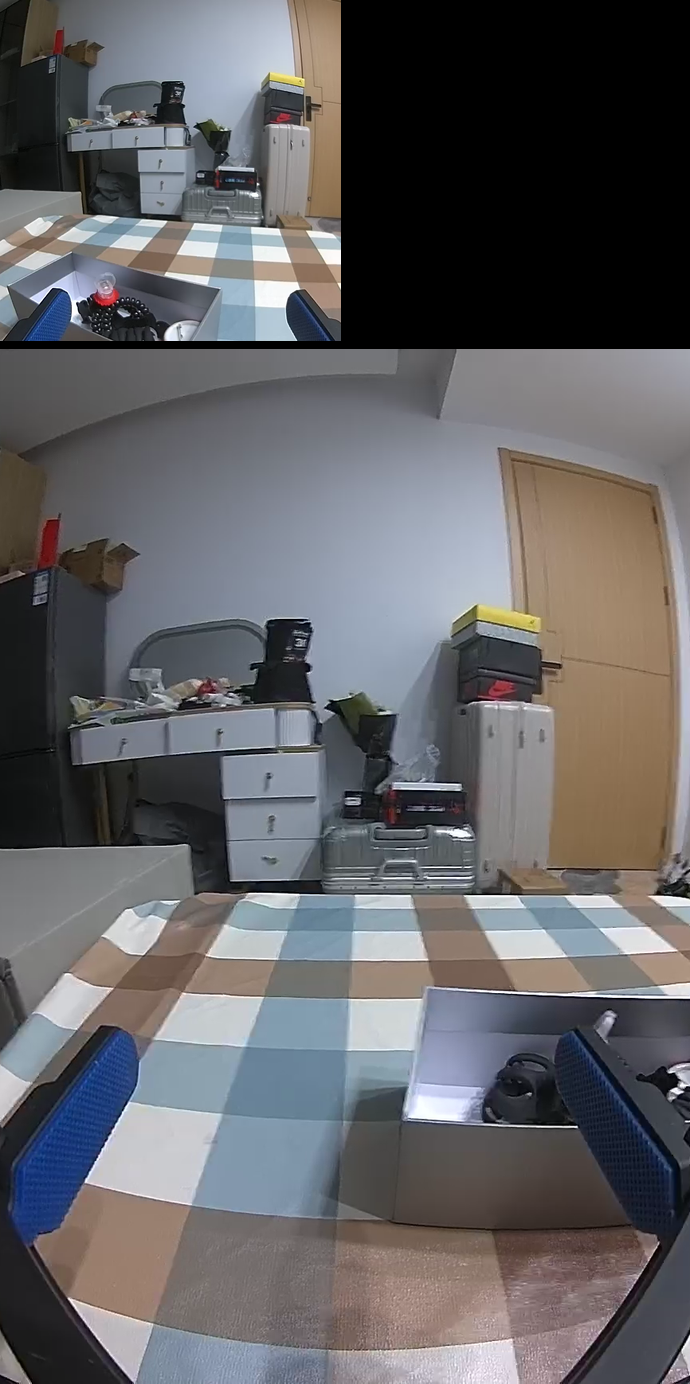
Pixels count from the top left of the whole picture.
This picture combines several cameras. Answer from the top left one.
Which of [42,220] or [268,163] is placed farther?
[268,163]

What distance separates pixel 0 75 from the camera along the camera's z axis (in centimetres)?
213.5

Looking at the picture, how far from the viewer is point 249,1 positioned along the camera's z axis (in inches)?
75.07

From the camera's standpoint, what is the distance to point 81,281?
0.266 m

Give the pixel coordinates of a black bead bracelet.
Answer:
(123, 312)

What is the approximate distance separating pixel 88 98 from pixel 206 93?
1126mm

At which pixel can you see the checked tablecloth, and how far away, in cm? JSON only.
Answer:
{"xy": [236, 260], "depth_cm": 38.5}

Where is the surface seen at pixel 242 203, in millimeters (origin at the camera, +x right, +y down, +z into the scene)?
(411, 183, 1425)

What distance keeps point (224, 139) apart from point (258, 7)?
4.330 feet

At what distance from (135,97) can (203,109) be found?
1.961 feet

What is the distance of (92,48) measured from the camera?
2.223 m

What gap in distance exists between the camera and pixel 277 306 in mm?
255

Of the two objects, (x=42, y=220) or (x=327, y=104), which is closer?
(x=42, y=220)

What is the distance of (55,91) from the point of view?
1.901 metres

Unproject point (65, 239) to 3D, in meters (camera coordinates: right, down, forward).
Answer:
(-0.214, 0.133, 0.479)

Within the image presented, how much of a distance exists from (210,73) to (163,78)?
405mm

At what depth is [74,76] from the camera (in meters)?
2.108

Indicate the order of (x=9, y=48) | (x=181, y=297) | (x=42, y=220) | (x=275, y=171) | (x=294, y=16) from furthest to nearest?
(x=9, y=48)
(x=294, y=16)
(x=275, y=171)
(x=42, y=220)
(x=181, y=297)

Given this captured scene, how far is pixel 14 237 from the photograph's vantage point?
46.9 cm
